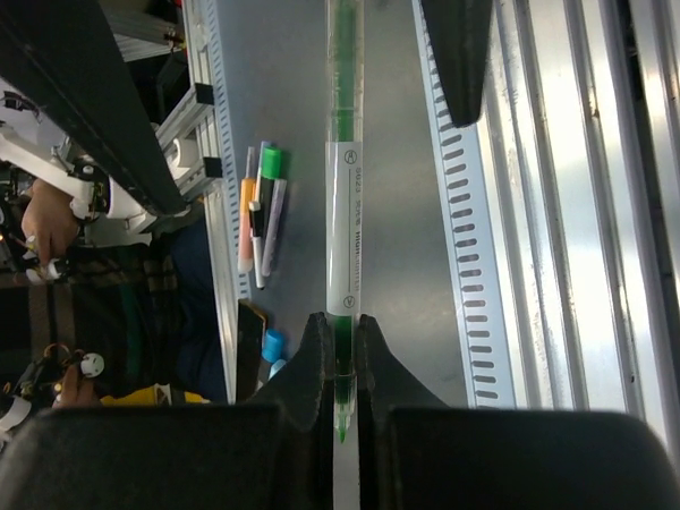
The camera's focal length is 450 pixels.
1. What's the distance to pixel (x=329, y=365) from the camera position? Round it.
4 in.
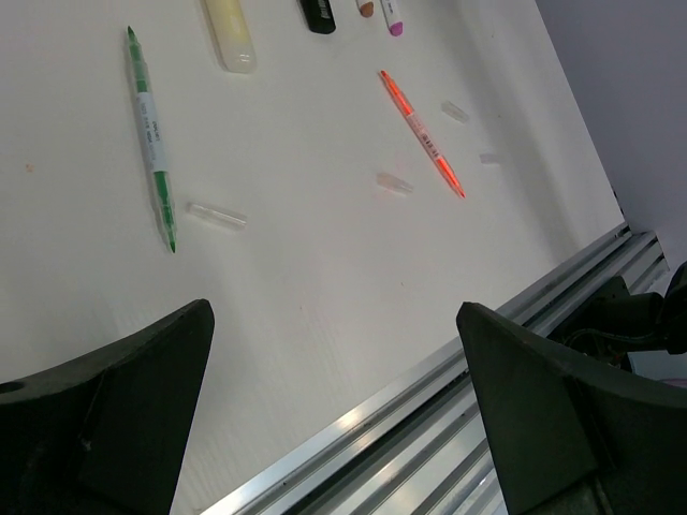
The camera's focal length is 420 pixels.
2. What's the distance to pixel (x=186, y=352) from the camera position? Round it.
5 in.
